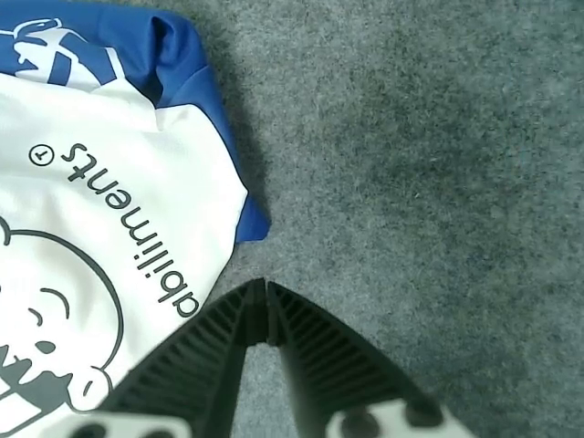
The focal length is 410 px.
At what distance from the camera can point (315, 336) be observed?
0.10 metres

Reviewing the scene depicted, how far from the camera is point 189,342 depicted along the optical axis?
9.9cm

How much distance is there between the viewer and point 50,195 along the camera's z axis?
0.21 meters

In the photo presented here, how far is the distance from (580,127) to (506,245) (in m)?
0.08

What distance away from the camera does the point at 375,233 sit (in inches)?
9.96

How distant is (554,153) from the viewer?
24.3 centimetres

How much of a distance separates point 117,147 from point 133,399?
16.8 cm

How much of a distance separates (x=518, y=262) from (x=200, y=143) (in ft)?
0.65

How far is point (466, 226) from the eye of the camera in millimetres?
248

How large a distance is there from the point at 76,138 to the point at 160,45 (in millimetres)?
66

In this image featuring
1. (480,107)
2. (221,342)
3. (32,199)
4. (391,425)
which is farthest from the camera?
(480,107)

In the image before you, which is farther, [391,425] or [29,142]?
[29,142]

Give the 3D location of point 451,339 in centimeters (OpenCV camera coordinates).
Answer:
(9.7, 7.2, 24.8)

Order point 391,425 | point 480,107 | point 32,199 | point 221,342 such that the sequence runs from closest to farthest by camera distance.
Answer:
point 391,425 → point 221,342 → point 32,199 → point 480,107

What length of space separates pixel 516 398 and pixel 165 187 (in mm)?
237

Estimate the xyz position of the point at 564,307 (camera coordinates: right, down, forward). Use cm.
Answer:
(16.1, 5.1, 24.2)

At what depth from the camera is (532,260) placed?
0.24m

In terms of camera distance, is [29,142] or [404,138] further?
[404,138]

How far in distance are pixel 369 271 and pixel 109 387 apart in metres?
0.16

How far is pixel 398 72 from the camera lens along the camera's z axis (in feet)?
0.83

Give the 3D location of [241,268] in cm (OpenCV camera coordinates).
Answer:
(-3.1, 3.1, 26.1)

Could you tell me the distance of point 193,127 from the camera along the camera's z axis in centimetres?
22.1

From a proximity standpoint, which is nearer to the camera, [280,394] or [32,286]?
[32,286]
